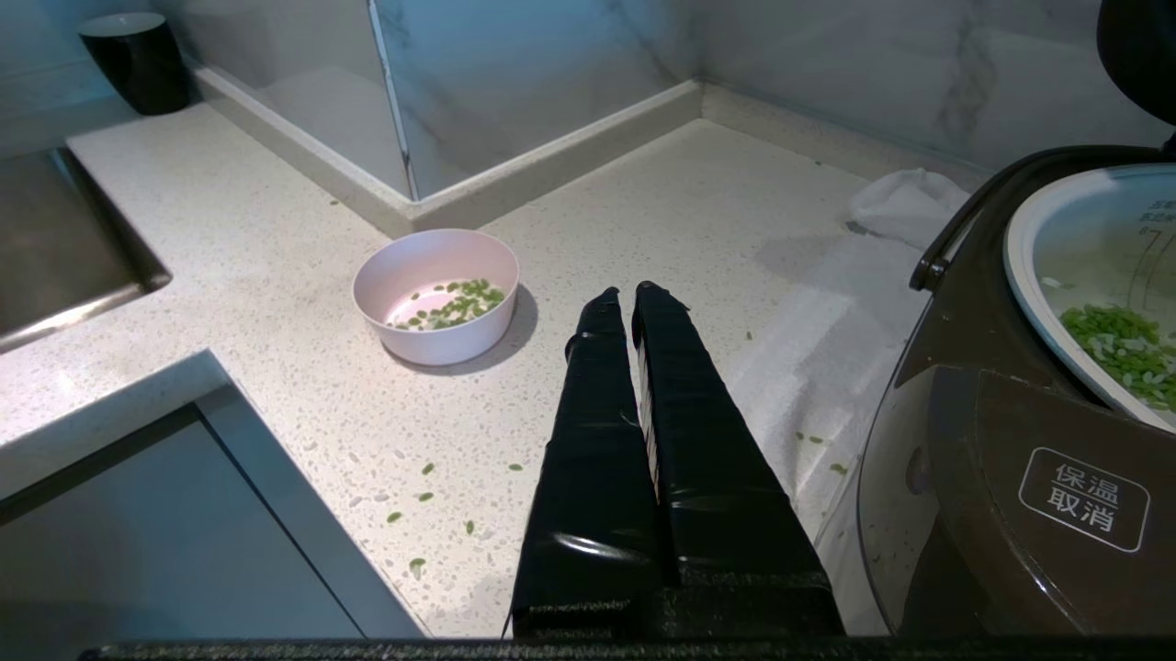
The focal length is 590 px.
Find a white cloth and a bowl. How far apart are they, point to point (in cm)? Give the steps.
White cloth: at (905, 203), depth ≈ 50.8 cm
Bowl: at (437, 293), depth ≈ 47.2 cm
Difference across the image ≈ 40.6 cm
Depth difference = 50.8 - 47.2 = 3.6 cm
Distance = sqrt(difference across the image^2 + depth difference^2) = sqrt(40.6^2 + 3.6^2) = 40.8 cm
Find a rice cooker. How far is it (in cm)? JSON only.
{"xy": [1028, 477], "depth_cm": 13.1}
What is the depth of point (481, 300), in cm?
46.3
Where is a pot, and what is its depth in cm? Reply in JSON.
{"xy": [1093, 274], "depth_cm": 29.7}
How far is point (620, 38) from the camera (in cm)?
58.1
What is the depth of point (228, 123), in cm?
70.5
